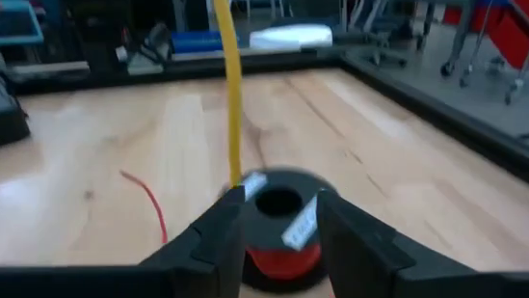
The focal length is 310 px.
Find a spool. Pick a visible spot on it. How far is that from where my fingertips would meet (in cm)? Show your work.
Where the fingertips would meet: at (283, 201), depth ≈ 10.9 cm
Spool: at (283, 263), depth ≈ 14.0 cm
Ahead = object depth − fingertip depth = 14.0 − 10.9 = 3.1 cm
Right of the fingertips ≈ 0.3 cm
Down from the fingertips ≈ 3.3 cm
Straight-line distance = √(ahead² + right² + down²) = √(3.1² + 0.3² + 3.3²) = 4.5 cm
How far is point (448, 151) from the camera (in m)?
0.274
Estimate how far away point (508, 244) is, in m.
0.180
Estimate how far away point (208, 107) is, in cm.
38.3
